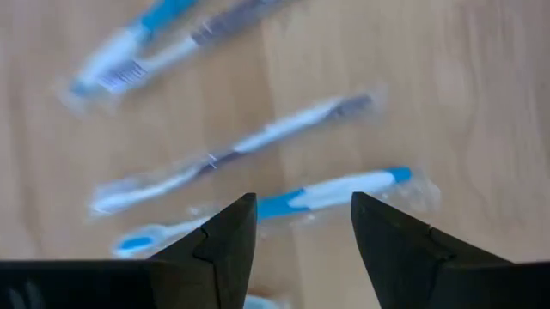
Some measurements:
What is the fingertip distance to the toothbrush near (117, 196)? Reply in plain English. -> 14.2 cm in a straight line.
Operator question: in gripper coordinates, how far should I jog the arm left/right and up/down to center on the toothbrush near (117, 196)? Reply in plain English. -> Move 11.9 cm to the left and 3.6 cm down.
